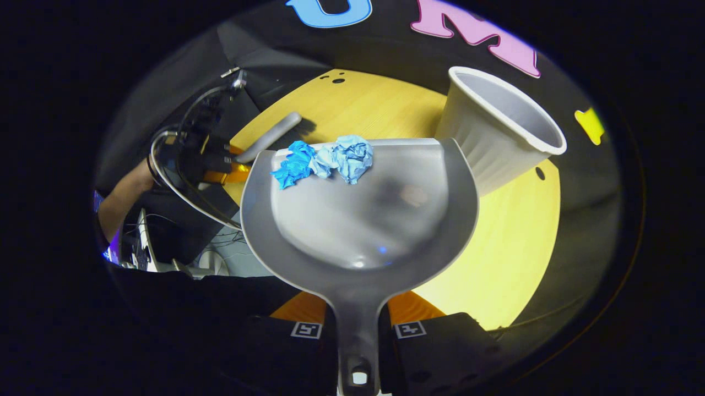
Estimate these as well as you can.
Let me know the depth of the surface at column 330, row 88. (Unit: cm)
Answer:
52.2
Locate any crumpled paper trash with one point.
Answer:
column 325, row 160
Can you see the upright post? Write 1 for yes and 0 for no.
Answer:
0
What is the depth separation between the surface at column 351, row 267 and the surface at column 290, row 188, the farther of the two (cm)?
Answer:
3.0
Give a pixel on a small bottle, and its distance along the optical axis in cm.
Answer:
Not visible.
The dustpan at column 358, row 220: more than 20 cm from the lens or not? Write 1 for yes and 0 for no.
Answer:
0
